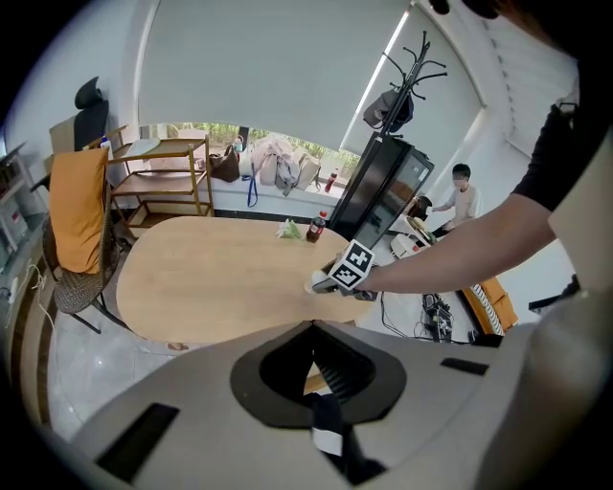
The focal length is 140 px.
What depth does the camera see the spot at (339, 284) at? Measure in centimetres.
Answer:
33.0 cm.
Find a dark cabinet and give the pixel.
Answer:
(383, 190)
